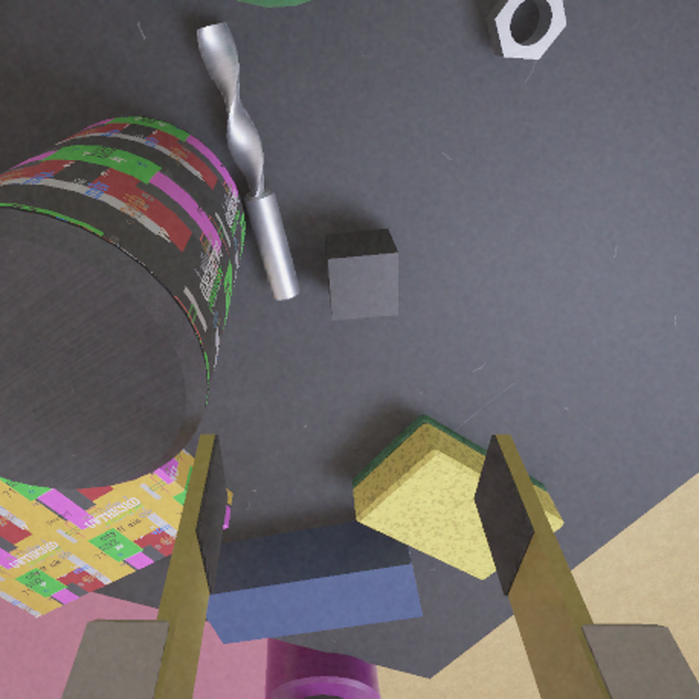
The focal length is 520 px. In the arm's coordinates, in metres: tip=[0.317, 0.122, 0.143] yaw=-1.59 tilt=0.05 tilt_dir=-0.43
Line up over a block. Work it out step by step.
Block: pixel (362, 273)
Where the gripper would land: (332, 305)
Gap right in the picture ≈ 0.011 m
Gap up in the picture ≈ 0.012 m
Picture right, in the arm's axes = (cos(yaw), sin(yaw)) = (cos(-1.59), sin(-1.59)) = (-0.019, -1.000)
Picture up, in the arm's axes = (-sin(yaw), cos(yaw)) = (1.000, -0.019)
Move = gap right * picture right + gap up * picture up = 0.011 * (-0.019, -1.000) + 0.012 * (1.000, -0.019) = (0.012, -0.011) m
Goal = tip + move = (0.317, 0.122) + (0.012, -0.011) = (0.329, 0.111) m
Length of the move = sqrt(0.012^2 + (-0.011)^2) = 0.016 m
Lined up before moving (within 0.02 m)? 0.016 < 0.02, so yes
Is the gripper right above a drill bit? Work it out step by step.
Drill bit: pixel (249, 162)
Where the gripper would land: (332, 305)
Gap right in the picture ≈ -0.029 m
Gap up in the picture ≈ 0.048 m
Picture right, in the arm's axes = (cos(yaw), sin(yaw)) = (cos(-1.59), sin(-1.59)) = (-0.019, -1.000)
Picture up, in the arm's axes = (-sin(yaw), cos(yaw)) = (1.000, -0.019)
Move = gap right * picture right + gap up * picture up = -0.029 * (-0.019, -1.000) + 0.048 * (1.000, -0.019) = (0.049, 0.028) m
Goal = tip + move = (0.317, 0.122) + (0.049, 0.028) = (0.366, 0.150) m
Length of the move = sqrt(0.049^2 + 0.028^2) = 0.056 m
Lined up (within 0.02 m)? 0.056 >= 0.02, so no
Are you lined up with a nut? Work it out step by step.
Nut: pixel (536, 40)
Where the gripper would land: (332, 305)
Gap right in the picture ≈ 0.063 m
Gap up in the picture ≈ 0.083 m
Picture right, in the arm's axes = (cos(yaw), sin(yaw)) = (cos(-1.59), sin(-1.59)) = (-0.019, -1.000)
Picture up, in the arm's axes = (-sin(yaw), cos(yaw)) = (1.000, -0.019)
Move = gap right * picture right + gap up * picture up = 0.063 * (-0.019, -1.000) + 0.083 * (1.000, -0.019) = (0.082, -0.065) m
Goal = tip + move = (0.317, 0.122) + (0.082, -0.065) = (0.399, 0.057) m
Length of the move = sqrt(0.082^2 + (-0.065)^2) = 0.105 m
Lined up (within 0.02 m)? 0.105 >= 0.02, so no
